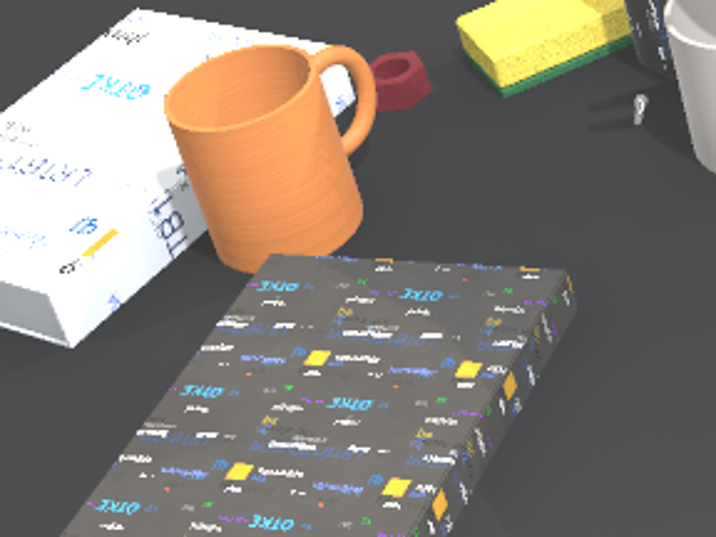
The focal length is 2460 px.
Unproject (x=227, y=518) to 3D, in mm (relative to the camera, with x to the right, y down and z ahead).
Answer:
(-55, 106, 1058)

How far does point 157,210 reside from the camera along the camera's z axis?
1265mm

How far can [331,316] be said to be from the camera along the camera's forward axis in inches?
45.57

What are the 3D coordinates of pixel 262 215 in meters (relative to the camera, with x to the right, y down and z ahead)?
(-0.047, -0.026, 1.224)

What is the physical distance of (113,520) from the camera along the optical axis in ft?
3.540

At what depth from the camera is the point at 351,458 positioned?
1068 mm

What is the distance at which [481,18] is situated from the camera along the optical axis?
1342 millimetres

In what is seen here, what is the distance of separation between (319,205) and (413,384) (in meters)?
0.162

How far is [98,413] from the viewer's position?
118.8 centimetres

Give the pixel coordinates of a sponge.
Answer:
(548,31)

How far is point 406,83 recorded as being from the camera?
52.41 inches

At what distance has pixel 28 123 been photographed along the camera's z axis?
1366 mm
